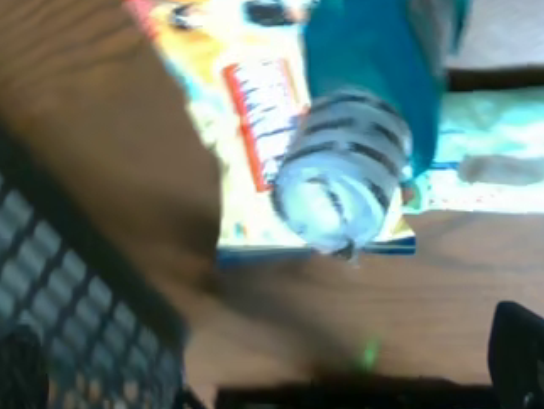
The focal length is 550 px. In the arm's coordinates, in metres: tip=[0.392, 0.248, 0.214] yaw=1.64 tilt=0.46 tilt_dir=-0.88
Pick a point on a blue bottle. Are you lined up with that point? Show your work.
Blue bottle: at (389, 14)
Going straight down, the gripper lands at: (344, 155)
Error right in the image ≈ -0.002 m
Error up in the image ≈ 0.016 m
Image right, in the arm's axes = (cos(yaw), sin(yaw)) = (cos(1.64), sin(1.64)) = (-0.069, 0.998)
Image up, in the arm's axes = (-sin(yaw), cos(yaw)) = (-0.998, -0.069)
Move = error right × image right + error up × image up = -0.002 × (-0.069, 0.998) + 0.016 × (-0.998, -0.069) = (-0.016, -0.003) m
New position = tip + move = (0.392, 0.248) + (-0.016, -0.003) = (0.376, 0.245) m
Distance to move = √((-0.016)² + (-0.003)²) = 0.016 m
Lined up (within 0.02 m)? 0.016 < 0.02, so yes
